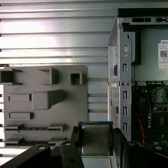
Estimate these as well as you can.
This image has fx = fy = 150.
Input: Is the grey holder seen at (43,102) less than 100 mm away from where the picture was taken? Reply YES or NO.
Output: NO
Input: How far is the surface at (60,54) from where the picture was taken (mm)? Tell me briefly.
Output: 387 mm or so.
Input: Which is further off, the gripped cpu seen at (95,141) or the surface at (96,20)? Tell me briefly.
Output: The surface at (96,20) lies farther out.
